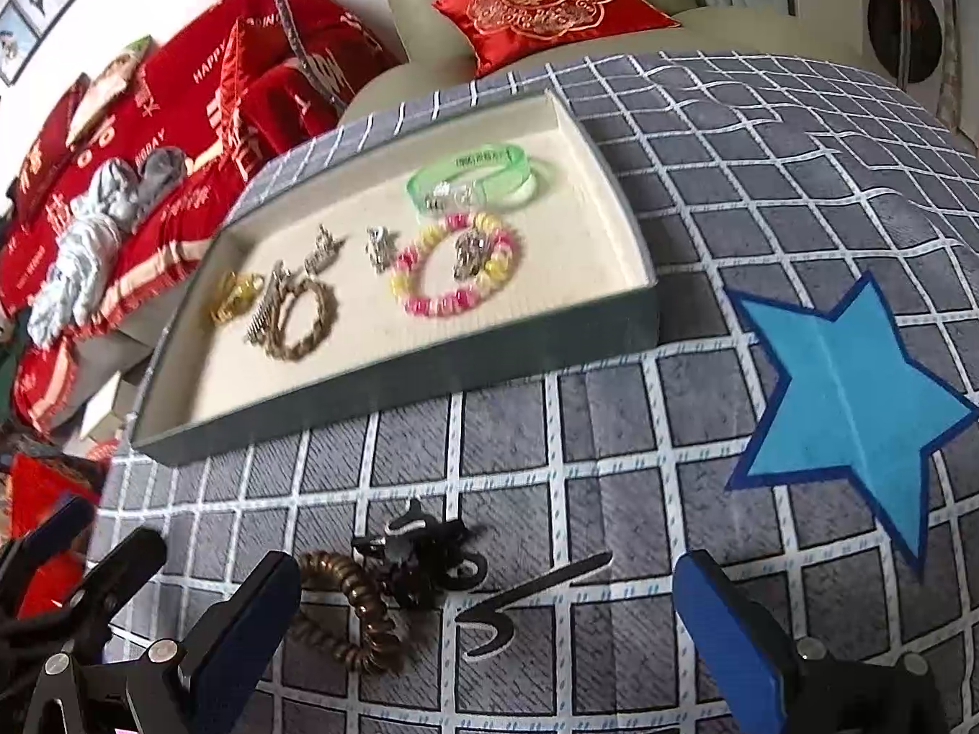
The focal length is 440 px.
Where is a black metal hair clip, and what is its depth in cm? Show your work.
Position in the image: (423, 554)
Edges: (380, 586), (467, 527)
Size in the image = √((467 − 380)² + (586 − 527)²) = 105 px
Real size ≈ 3.7 cm
Distance = focal length × real size ÷ size in the image = 440 × 3.7 ÷ 105 = 15.5 cm
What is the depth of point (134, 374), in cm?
132.1
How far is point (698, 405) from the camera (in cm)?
14.7
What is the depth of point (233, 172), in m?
0.777
